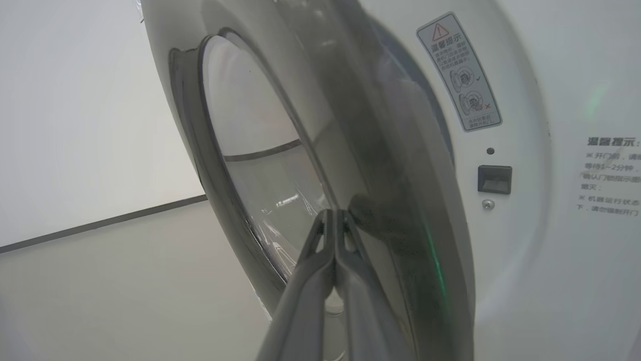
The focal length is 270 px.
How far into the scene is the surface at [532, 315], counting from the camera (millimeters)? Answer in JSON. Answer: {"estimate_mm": 197}
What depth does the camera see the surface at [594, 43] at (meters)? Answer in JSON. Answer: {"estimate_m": 0.117}
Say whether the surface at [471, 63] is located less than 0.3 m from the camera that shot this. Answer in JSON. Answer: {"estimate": true}
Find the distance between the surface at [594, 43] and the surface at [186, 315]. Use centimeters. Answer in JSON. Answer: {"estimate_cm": 96.1}
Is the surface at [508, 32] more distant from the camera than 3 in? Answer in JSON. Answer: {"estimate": true}
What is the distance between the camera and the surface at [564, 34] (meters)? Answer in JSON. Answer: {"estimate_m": 0.123}
